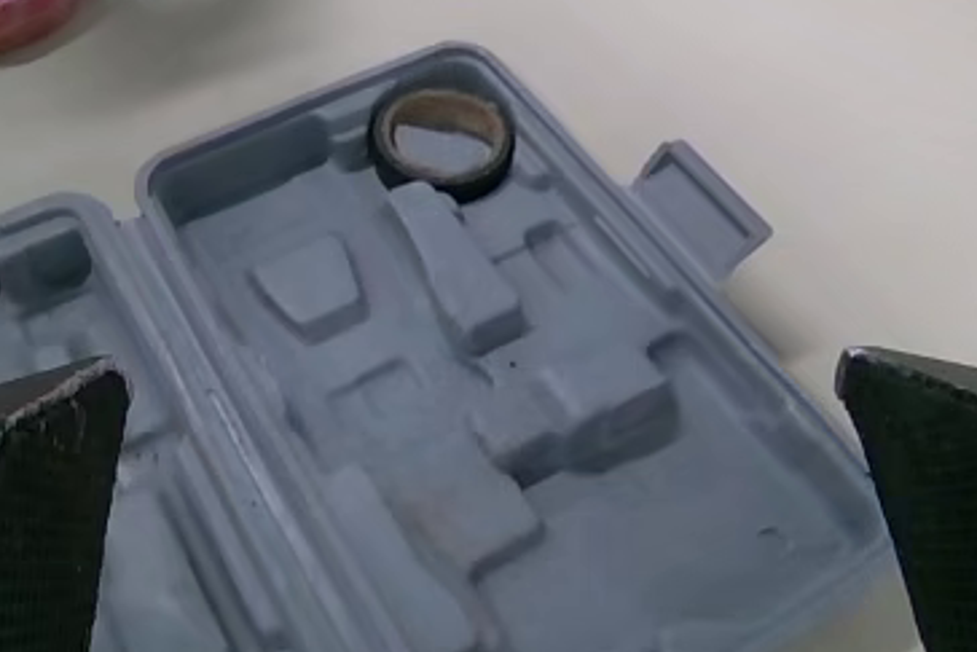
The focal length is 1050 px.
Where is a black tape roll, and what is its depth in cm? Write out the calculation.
Location: (436, 108)
Edge pixels: (368, 124), (512, 156)
Apparent size = √((512 − 368)² + (156 − 124)²) = 148 px
Physical size ≈ 4.5 cm
Distance from the camera = focal length × physical size ÷ apparent size = 1050 × 4.5 ÷ 148 = 31.9 cm
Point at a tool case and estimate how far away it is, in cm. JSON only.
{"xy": [479, 489], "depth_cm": 25.7}
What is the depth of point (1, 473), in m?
0.071
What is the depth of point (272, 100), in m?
0.349
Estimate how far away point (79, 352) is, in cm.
28.2
